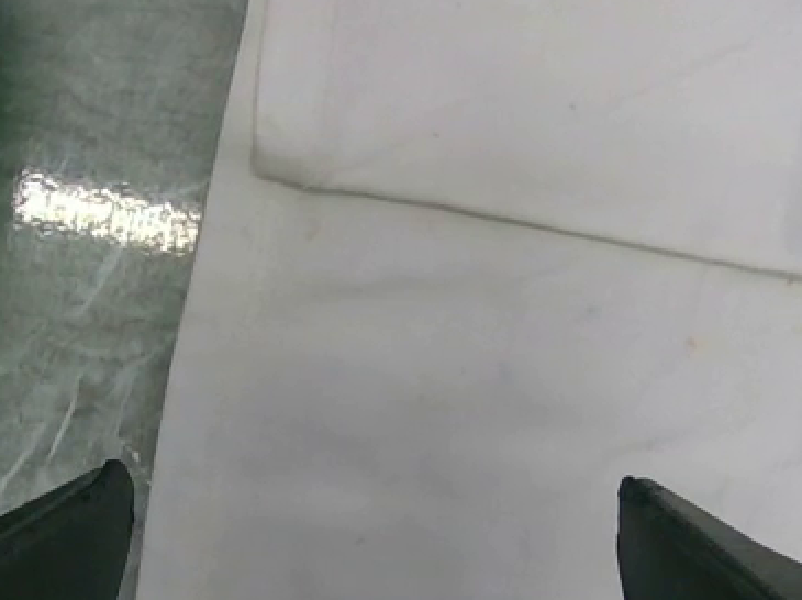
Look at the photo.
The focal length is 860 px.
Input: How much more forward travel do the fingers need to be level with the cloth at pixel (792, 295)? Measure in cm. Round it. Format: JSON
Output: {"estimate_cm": 14}
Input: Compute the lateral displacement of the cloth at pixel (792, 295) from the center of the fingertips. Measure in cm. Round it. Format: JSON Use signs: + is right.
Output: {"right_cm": 14}
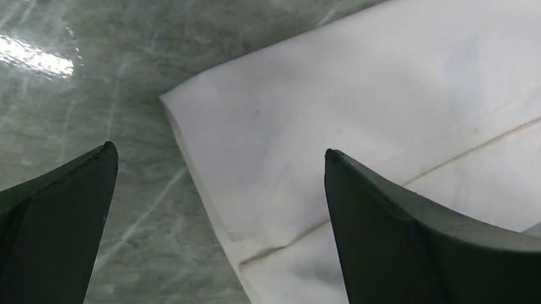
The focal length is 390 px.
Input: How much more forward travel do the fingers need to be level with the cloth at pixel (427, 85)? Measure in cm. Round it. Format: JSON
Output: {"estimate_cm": 11}
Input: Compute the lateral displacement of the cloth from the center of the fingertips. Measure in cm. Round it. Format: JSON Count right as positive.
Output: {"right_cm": 14}
